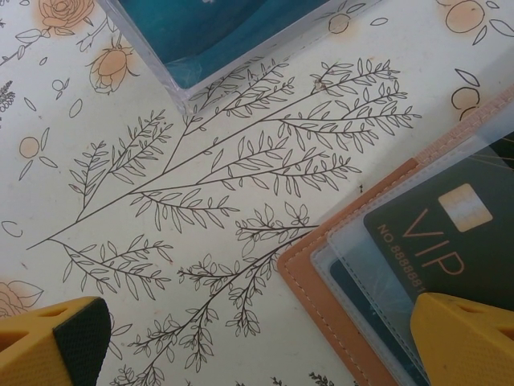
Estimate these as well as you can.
<question>If this photo were cropped to just its left half, would most of the teal card at (363, 292) survive the crop?</question>
<answer>No</answer>
<question>Measuring the dark card marked VIP at (450, 233)'s sideways offset from the gripper along the camera's right-to-left axis, is it negative or positive?</question>
<answer>Negative</answer>
<question>Would a leftward swipe starting at the dark card marked VIP at (450, 233), as seen by the camera, head toward the teal card at (363, 292)?</question>
<answer>Yes</answer>
